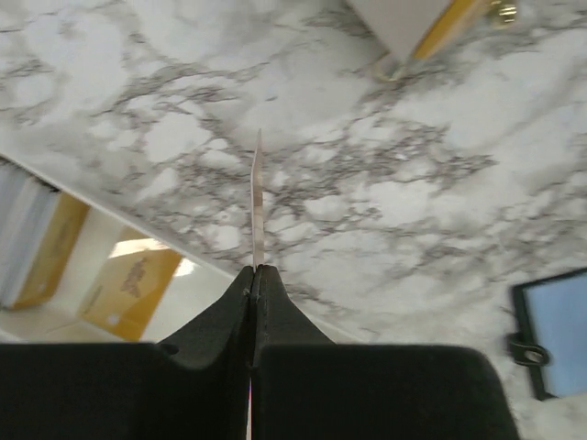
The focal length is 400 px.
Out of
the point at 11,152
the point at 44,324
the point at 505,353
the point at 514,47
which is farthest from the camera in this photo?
the point at 514,47

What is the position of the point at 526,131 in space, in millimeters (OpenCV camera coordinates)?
(219, -83, 381)

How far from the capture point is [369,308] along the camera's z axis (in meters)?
0.348

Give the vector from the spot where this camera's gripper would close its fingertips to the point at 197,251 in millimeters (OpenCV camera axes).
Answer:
(-68, 7, 185)

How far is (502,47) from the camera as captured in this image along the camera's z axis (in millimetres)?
386

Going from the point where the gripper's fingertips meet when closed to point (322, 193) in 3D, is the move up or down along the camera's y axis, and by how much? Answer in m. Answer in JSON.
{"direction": "up", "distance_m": 0.043}

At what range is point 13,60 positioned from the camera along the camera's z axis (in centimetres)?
32.8

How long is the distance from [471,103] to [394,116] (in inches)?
3.00

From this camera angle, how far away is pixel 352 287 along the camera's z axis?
1.142 ft

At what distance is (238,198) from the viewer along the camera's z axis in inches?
13.48

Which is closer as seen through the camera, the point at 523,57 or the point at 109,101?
the point at 109,101

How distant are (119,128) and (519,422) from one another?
1.430ft

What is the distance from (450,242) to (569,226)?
0.385 ft

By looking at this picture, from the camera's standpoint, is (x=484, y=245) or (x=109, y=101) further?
(x=484, y=245)

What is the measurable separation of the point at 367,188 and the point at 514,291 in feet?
0.532

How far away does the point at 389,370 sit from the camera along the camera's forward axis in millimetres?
33

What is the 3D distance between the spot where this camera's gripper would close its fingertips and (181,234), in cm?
20.3

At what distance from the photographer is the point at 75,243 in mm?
317

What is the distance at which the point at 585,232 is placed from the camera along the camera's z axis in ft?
1.246

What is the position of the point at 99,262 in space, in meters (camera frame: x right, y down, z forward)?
(-0.160, 0.035, 0.319)

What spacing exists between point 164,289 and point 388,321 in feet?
0.637

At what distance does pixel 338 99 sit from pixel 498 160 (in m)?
0.159

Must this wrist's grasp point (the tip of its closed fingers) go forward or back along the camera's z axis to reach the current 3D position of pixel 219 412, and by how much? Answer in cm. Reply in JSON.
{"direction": "back", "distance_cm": 9.6}

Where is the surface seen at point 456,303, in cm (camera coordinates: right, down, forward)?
(14.5, 7.5, 35.9)

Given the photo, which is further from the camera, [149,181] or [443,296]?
[443,296]

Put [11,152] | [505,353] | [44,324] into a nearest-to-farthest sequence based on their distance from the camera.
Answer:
[44,324], [11,152], [505,353]

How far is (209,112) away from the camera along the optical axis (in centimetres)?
34.5
